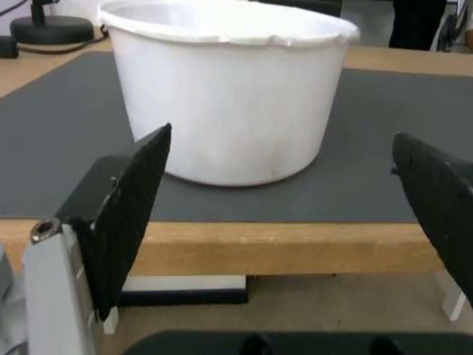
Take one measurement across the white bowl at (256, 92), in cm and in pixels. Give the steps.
Actual span ≈ 17.5 cm
Opposite edges: (123, 91), (334, 94)
Span in pixels = √((334 − 123)² + (94 − 91)²) = 211 px
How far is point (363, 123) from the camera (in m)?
0.36
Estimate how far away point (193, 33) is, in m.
0.18
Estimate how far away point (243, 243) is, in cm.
19.6
